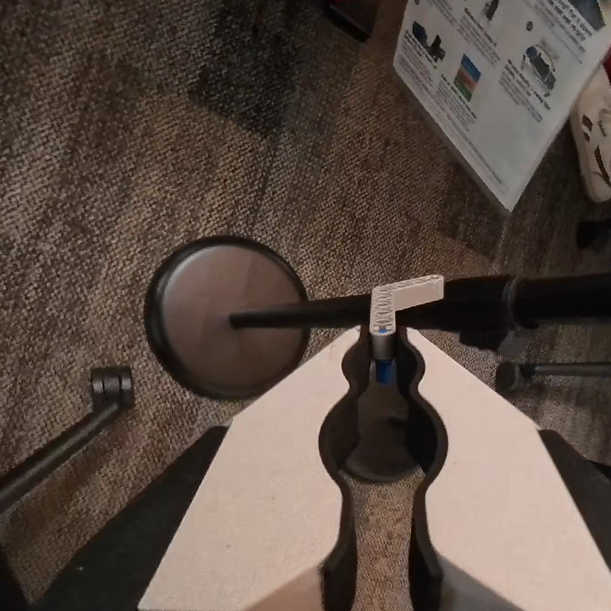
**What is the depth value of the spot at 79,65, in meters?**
0.752

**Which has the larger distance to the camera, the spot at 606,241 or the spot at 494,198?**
spot at 606,241

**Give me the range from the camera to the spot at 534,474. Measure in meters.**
0.076

